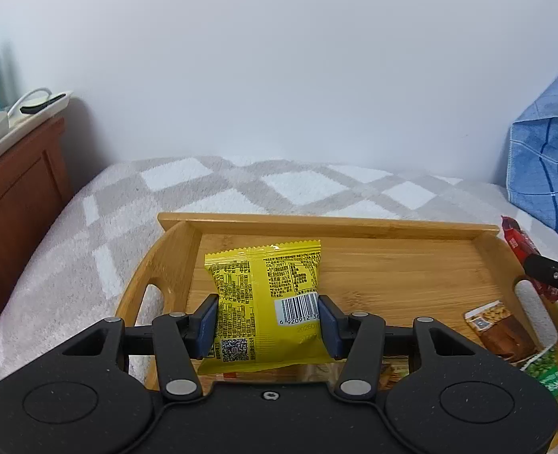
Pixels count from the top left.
Range to the brown packet (inches)? Reply in plain English.
=> The depth of the brown packet is 7.4 inches.
At which pixel can you see the wooden tray, and how far away, in inches?
=> (328, 221), 11.0 inches
Does the photo show a yellow snack packet? True or false?
=> True.
